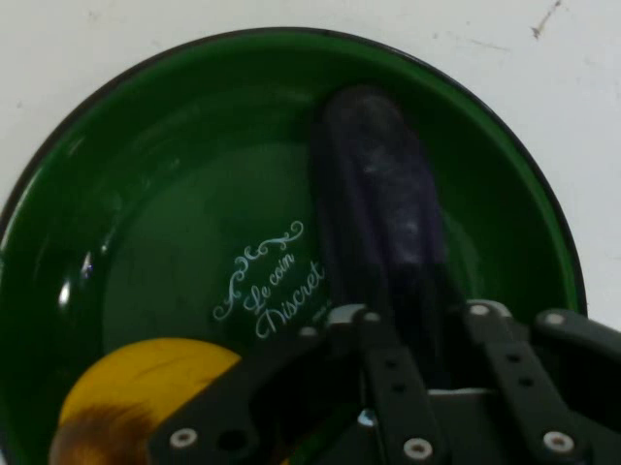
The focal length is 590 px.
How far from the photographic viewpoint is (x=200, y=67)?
0.239 m

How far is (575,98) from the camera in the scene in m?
0.268

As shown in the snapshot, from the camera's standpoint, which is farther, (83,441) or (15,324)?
(15,324)

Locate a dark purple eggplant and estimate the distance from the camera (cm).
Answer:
(379, 194), 20.7 cm

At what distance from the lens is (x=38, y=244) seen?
23.3cm

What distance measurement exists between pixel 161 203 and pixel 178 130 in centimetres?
3.2

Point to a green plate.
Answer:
(165, 224)

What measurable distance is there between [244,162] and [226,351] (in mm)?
86

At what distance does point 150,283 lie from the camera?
9.74 inches

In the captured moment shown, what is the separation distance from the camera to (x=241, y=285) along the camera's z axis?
248mm

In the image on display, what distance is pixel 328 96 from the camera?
24.4 centimetres

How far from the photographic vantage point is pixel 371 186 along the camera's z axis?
20.8 cm

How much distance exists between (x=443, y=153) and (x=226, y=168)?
9.3cm

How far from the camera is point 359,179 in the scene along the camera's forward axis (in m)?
0.210

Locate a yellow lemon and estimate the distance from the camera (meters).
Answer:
(147, 383), 0.183 meters

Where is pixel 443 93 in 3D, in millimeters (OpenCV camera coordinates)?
(54, -57, 240)

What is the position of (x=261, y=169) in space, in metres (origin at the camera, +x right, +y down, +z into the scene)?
(-0.022, -0.027, 0.255)

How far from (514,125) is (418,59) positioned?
57 mm

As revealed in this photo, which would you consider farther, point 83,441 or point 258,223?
point 258,223

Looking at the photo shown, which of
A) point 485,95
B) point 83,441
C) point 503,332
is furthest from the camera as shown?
point 485,95
